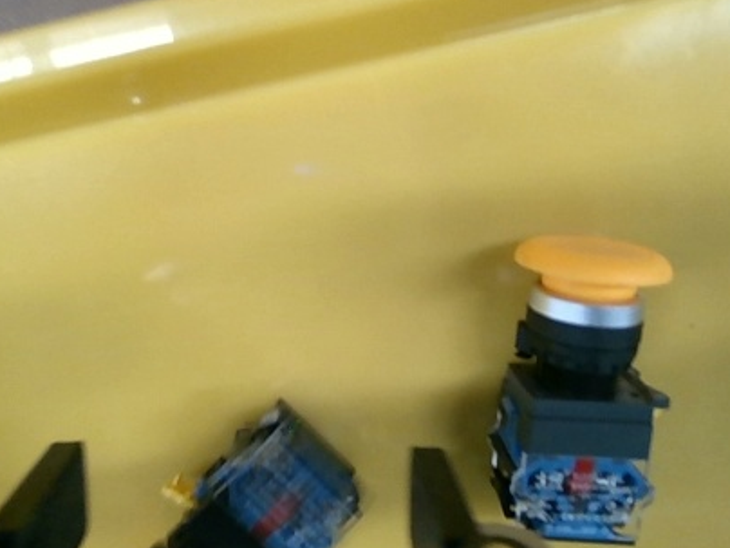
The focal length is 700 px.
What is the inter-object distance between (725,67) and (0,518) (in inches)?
8.34

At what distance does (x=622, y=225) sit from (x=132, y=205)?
0.472ft

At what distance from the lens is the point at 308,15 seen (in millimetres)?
167

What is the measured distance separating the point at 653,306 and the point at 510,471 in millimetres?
66

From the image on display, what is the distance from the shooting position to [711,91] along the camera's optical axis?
0.20 m

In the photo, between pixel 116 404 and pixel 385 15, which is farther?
pixel 116 404

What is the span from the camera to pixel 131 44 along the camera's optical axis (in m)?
0.17

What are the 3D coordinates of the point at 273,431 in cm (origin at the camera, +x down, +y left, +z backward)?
(4.5, 2.7, -20.5)

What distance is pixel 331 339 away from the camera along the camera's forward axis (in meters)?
0.21

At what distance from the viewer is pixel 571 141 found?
205 millimetres

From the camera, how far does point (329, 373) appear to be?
0.700ft

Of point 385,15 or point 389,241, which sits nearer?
point 385,15

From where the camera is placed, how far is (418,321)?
0.696 feet

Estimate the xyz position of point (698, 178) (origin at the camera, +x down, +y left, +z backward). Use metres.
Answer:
(-0.028, -0.096, -0.209)

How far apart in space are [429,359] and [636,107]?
0.09 meters

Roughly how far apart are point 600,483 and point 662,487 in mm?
47

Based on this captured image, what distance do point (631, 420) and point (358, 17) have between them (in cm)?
12.4

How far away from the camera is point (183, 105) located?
7.72 inches

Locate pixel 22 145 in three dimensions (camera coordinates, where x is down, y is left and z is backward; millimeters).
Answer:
(-38, 101, -196)

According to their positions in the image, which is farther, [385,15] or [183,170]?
[183,170]

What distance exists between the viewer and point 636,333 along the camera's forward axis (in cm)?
18.8
